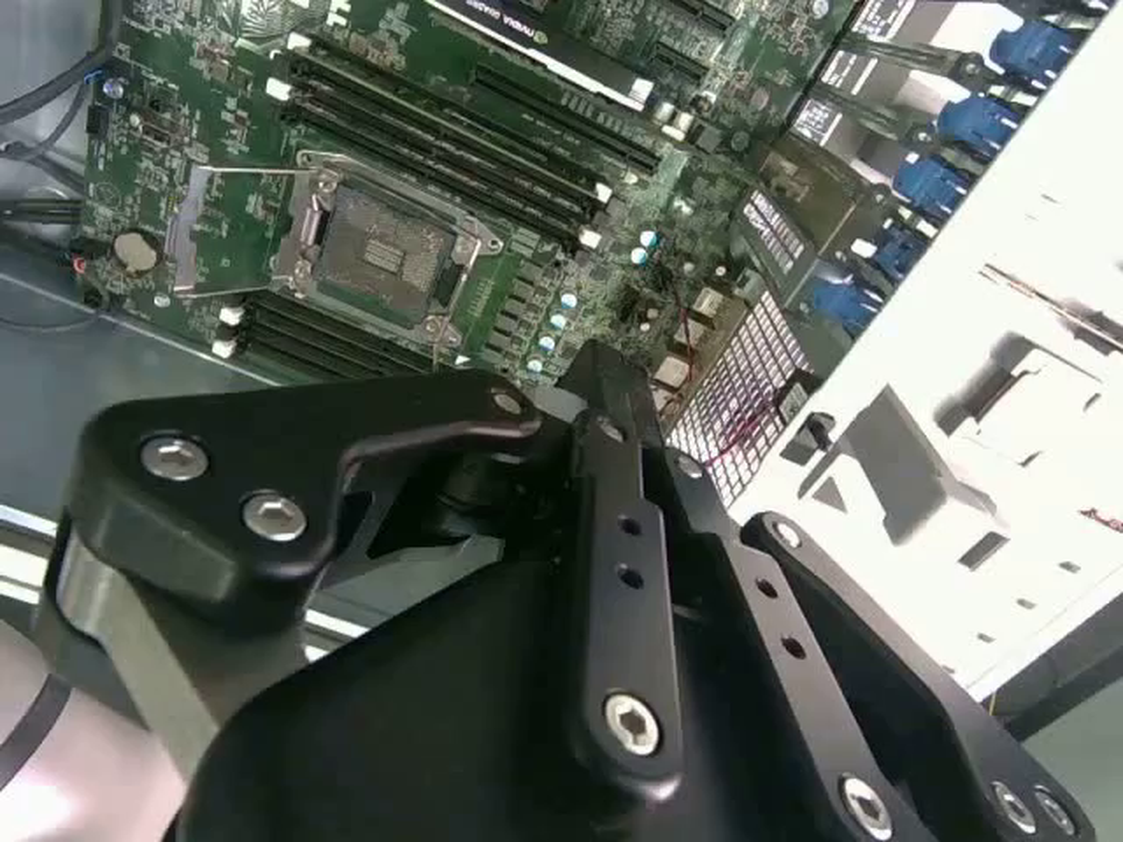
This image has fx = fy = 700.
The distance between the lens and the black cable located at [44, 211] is 35cm.
